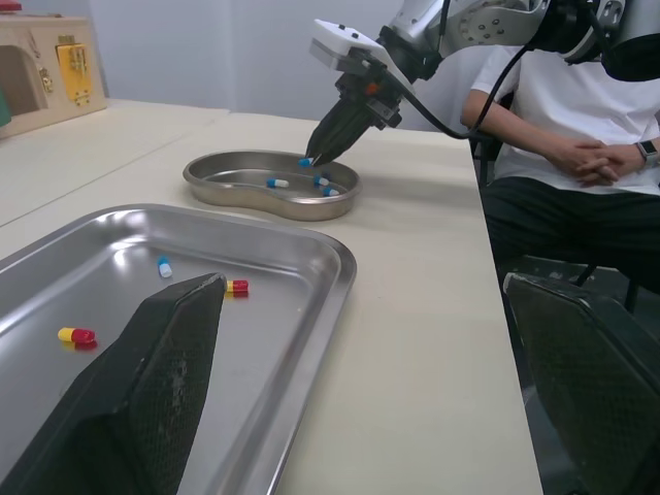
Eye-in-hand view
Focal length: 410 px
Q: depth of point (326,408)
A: About 19.2 cm from the camera.
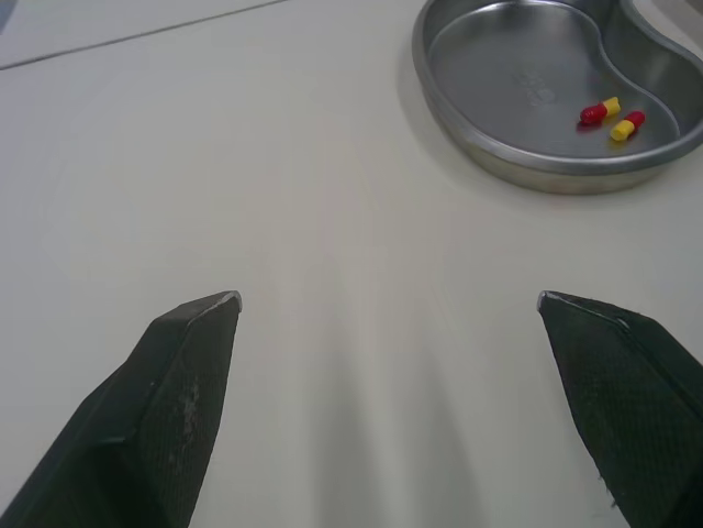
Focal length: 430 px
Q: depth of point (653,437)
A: About 6.4 cm from the camera.
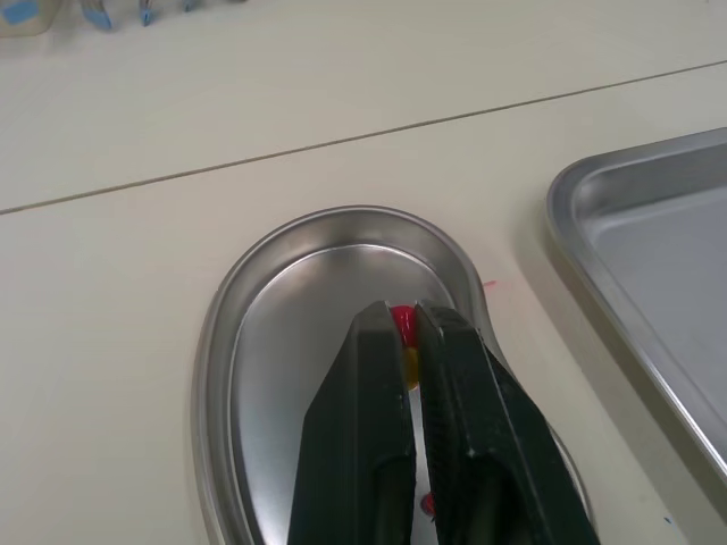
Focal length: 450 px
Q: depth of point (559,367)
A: About 17.9 cm from the camera.
